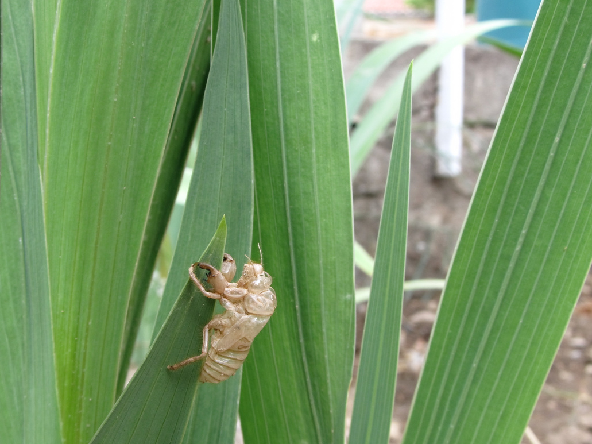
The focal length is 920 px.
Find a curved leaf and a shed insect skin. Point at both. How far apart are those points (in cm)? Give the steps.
Curved leaf: pixel (394, 89), depth ≈ 43.3 cm
Shed insect skin: pixel (235, 318), depth ≈ 20.5 cm
Difference across the image ≈ 12.5 cm
Depth difference = 43.3 - 20.5 = 22.8 cm
Total distance = √(difference across the image² + depth difference²) = √(12.5² + 22.8²) = 26.0 cm
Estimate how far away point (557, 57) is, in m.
0.203
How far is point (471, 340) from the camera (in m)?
0.214
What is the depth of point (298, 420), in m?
0.215
